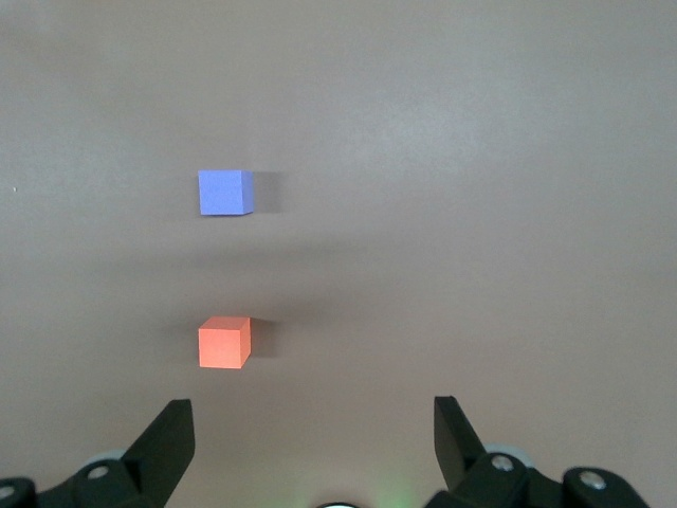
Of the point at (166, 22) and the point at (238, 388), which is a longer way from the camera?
The point at (238, 388).
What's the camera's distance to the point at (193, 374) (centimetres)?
67.7 cm.
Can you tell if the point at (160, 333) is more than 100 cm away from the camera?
No.
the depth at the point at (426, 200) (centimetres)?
61.2 cm.
